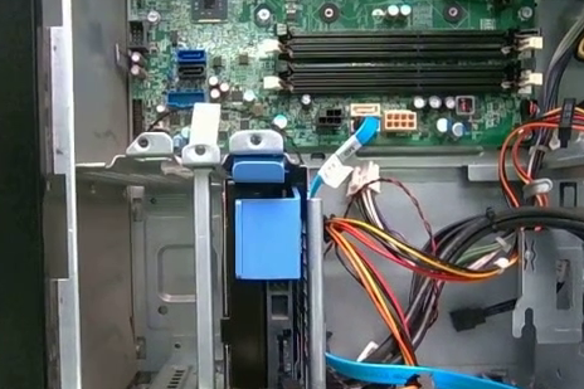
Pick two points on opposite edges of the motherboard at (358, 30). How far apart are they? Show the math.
Real span ~ 23.5 cm
Edges: (130, 30), (530, 30)
Span in pixels = 530 - 130 = 400 px
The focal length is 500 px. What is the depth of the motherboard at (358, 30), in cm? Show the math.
Depth = focal length * real span / span in pixels = 500 * 23.5 / 400 = 29.4 cm
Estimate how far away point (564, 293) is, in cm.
26.2
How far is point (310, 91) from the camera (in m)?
0.292
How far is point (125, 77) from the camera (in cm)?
29.7
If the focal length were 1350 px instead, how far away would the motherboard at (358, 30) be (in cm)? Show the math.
Depth = focal length * real span / span in pixels = 1350 * 23.5 / 400 = 79.3 cm
